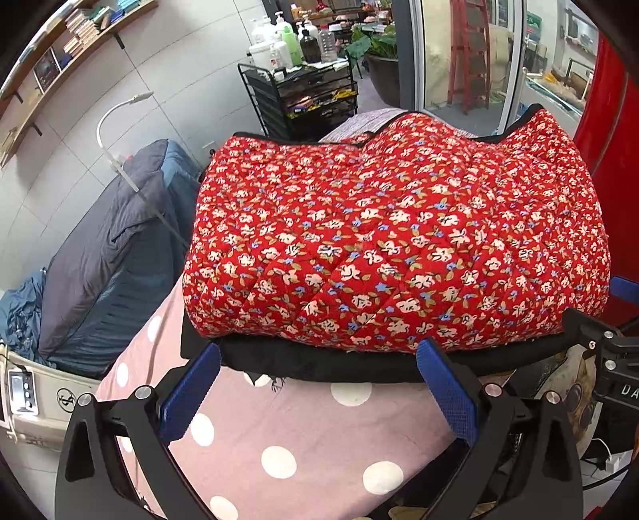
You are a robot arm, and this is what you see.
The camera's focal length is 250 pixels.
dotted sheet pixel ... (288, 432)
